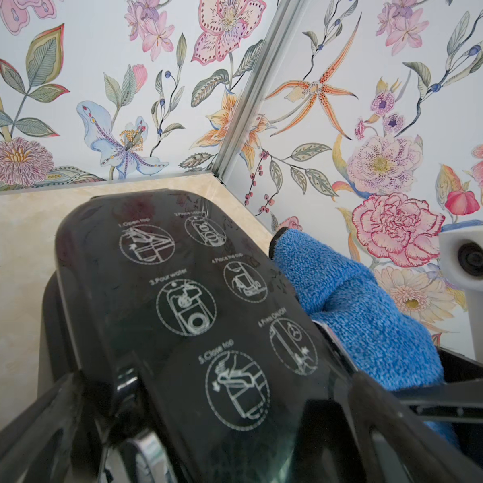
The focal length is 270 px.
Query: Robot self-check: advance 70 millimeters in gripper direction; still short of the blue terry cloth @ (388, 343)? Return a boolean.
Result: False
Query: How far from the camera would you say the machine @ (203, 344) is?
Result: Somewhere near 88 millimeters.
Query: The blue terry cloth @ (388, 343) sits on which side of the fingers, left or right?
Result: The blue terry cloth @ (388, 343)? right.
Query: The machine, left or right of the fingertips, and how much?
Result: About 5 millimeters to the left.
